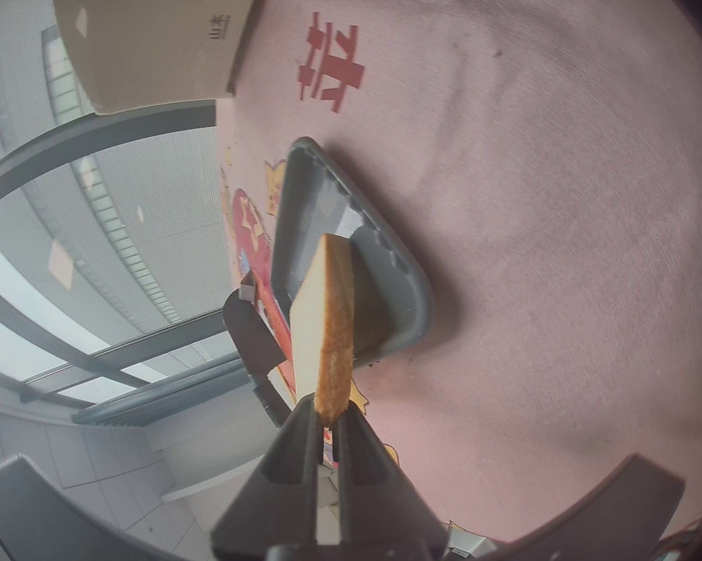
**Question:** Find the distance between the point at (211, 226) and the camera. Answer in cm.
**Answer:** That's 90.0 centimetres.

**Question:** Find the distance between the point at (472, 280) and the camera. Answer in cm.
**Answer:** That's 6.5 centimetres.

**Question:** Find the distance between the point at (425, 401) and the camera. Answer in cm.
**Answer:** That's 9.8 centimetres.

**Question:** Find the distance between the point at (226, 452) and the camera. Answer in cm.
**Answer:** That's 267.7 centimetres.

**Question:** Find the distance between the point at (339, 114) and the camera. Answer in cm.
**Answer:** That's 8.5 centimetres.

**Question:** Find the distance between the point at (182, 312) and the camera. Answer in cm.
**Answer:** That's 131.9 centimetres.

